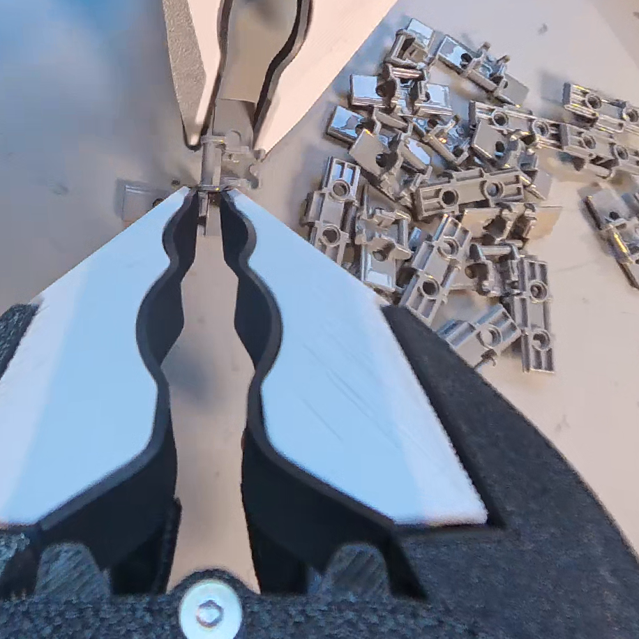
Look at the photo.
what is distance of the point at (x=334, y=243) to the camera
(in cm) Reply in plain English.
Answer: Its depth is about 17.4 cm.
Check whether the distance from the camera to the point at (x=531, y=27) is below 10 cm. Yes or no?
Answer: no
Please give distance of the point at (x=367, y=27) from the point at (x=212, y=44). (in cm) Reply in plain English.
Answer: They're about 4.0 cm apart.
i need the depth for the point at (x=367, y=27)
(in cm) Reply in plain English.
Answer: Roughly 13.9 cm from the viewpoint.
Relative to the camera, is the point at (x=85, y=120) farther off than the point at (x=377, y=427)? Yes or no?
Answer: yes
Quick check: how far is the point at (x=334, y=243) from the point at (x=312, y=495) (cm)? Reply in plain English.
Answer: approx 11.2 cm
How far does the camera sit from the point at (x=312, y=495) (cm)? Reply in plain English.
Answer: Close to 7.2 cm.
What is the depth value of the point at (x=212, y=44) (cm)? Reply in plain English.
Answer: It's about 13.2 cm away.
